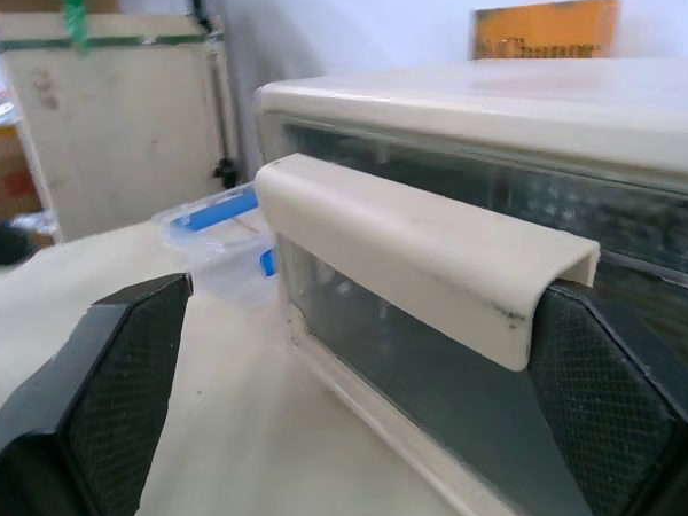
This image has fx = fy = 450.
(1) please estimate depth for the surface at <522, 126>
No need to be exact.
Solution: 13 cm
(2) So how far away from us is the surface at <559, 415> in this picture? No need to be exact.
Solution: 8 cm
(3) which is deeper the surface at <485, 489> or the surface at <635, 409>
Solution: The surface at <485, 489>
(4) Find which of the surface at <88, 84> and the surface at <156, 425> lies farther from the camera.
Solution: The surface at <88, 84>
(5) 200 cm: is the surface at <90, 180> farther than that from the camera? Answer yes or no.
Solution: No
